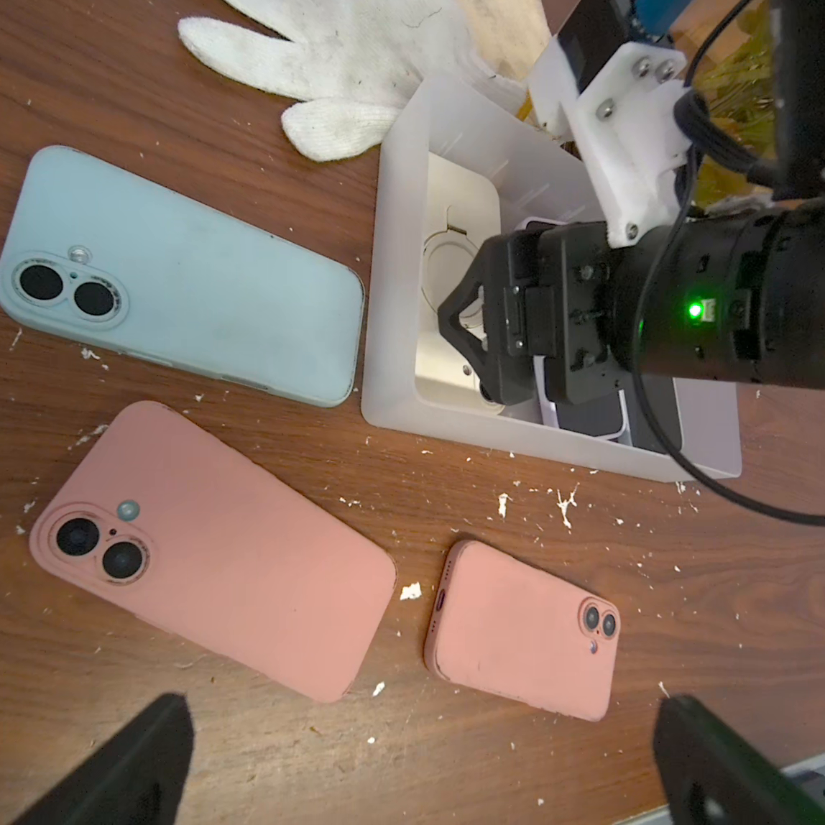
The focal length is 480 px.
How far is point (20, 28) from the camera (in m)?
0.211
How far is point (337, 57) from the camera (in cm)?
28.0
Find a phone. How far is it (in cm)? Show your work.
Position in the image: (169, 527)
Edge pixels: (73, 472), (378, 625)
Apparent span = √((378 − 73)² + (625 − 472)²) = 341 px
Physical span ≈ 15.4 cm
Distance from the camera = focal length × physical span / apparent span = 480 × 15.4 / 341 = 21.7 cm
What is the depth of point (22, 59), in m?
0.210
